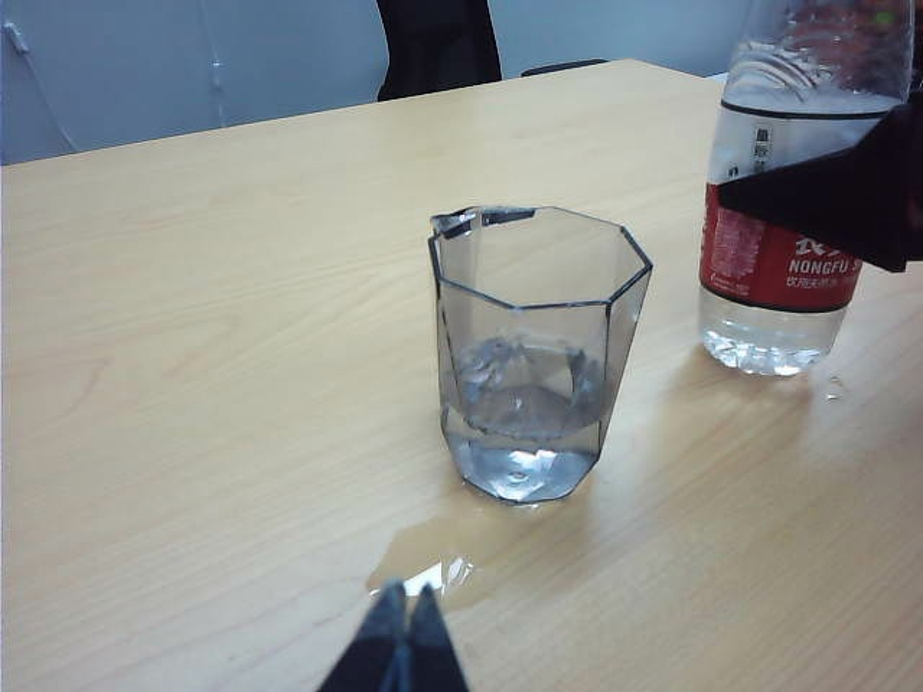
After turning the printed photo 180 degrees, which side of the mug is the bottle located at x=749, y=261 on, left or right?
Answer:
Left
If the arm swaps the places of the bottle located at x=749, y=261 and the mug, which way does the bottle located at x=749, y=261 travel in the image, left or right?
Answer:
Left
